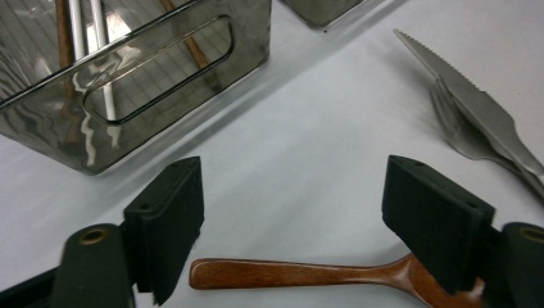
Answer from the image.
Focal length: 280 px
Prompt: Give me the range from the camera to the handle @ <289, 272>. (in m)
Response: The distance between the lens and the handle @ <289, 272> is 0.153 meters.

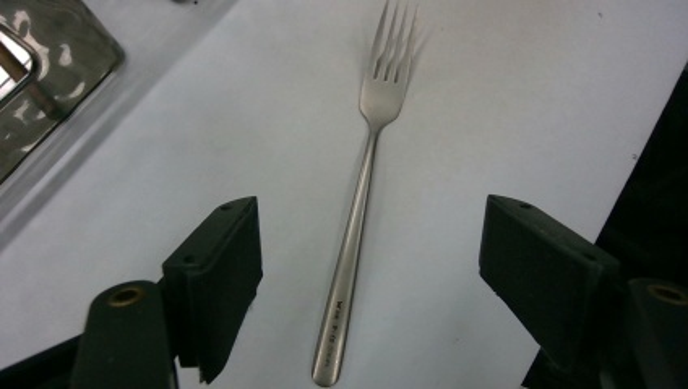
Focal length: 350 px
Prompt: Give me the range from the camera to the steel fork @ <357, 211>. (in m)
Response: The distance between the lens and the steel fork @ <357, 211> is 0.181 meters.

